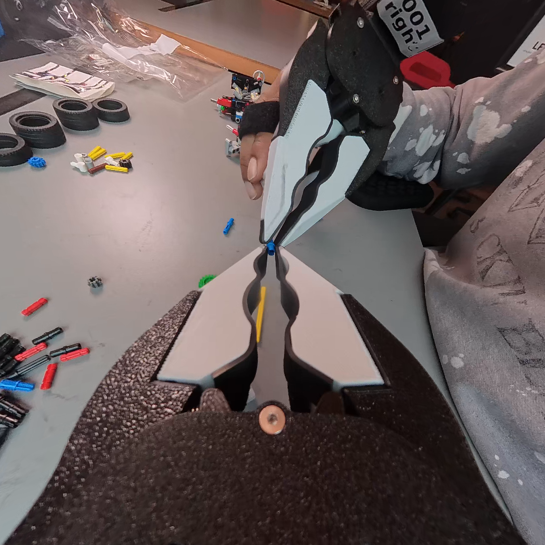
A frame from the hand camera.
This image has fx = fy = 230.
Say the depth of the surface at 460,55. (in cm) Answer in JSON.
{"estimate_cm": 86.7}
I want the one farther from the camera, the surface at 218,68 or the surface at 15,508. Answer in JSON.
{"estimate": "surface at 218,68"}
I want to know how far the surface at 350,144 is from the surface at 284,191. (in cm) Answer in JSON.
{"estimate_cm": 6.3}
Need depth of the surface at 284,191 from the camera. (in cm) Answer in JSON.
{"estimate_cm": 14.4}
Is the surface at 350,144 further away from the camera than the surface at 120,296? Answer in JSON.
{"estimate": false}
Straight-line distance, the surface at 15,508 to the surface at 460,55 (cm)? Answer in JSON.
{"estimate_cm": 147.4}
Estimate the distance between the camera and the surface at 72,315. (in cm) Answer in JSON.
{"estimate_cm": 17.7}
